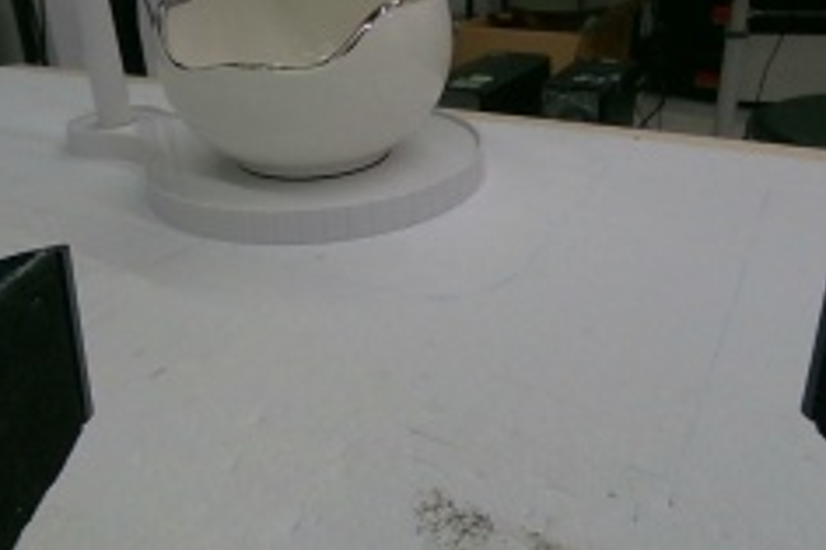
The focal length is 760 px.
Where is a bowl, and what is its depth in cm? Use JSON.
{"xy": [306, 33], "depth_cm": 38.8}
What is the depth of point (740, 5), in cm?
146.1
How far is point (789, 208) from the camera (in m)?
0.315
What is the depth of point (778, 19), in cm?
166.5
